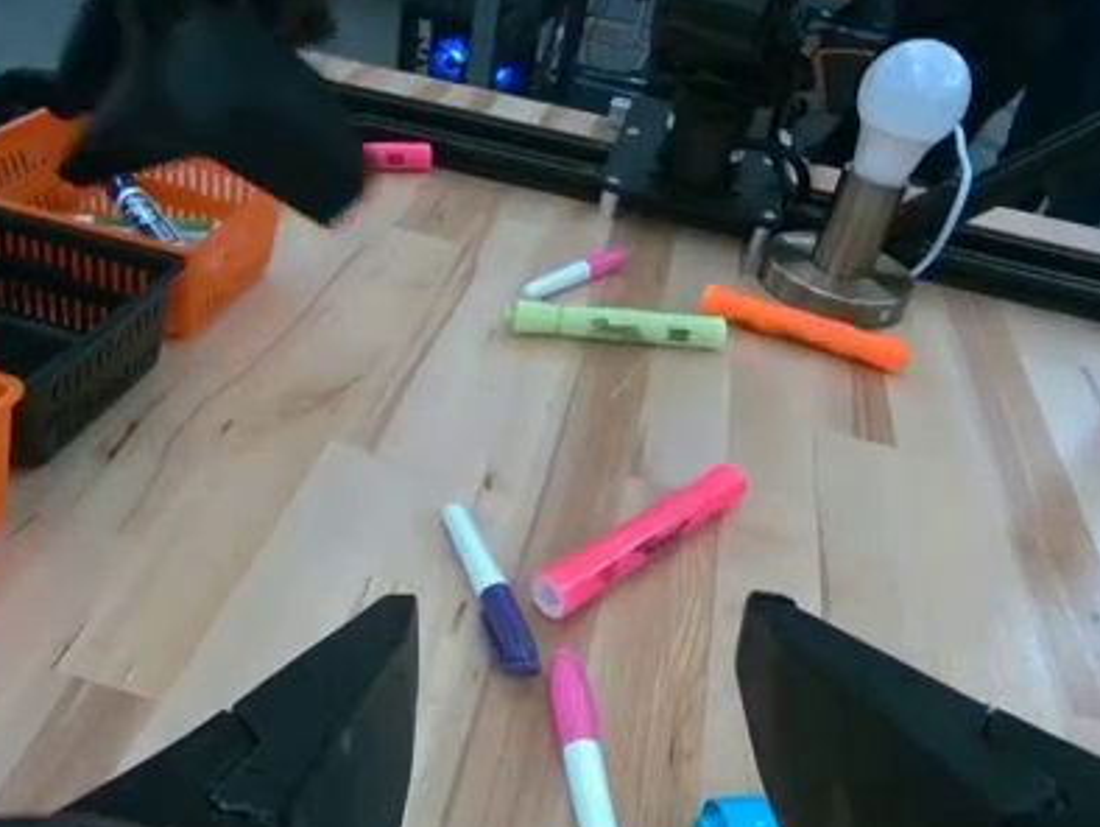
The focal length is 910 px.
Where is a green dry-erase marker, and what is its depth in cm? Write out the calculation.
Position in the image: (537, 319)
Opposite edges: (511, 316), (723, 333)
Size in the image = sqrt((723 - 511)**2 + (333 - 316)**2) = 213 px
Real size ~ 11.9 cm
Depth = focal length * real size / size in the image = 910 * 11.9 / 213 = 50.8 cm
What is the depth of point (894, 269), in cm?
59.3
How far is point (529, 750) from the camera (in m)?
0.30
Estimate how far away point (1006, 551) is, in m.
0.41
